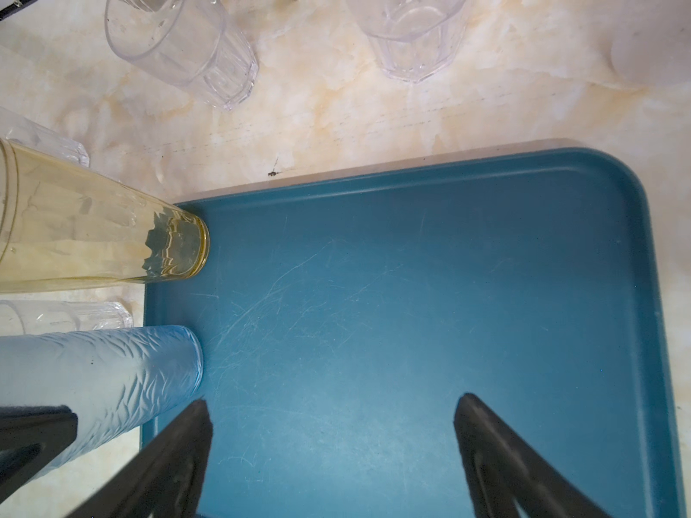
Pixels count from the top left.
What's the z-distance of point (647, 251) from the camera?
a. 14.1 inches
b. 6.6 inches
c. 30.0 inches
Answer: b. 6.6 inches
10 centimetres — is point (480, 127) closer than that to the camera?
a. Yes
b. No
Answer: b. No
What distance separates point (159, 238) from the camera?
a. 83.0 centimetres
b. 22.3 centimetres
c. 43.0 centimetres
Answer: b. 22.3 centimetres
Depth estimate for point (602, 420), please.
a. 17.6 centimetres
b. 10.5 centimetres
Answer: a. 17.6 centimetres
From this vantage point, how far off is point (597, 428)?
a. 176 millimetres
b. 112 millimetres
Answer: a. 176 millimetres
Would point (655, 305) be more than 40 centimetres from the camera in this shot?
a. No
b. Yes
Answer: a. No
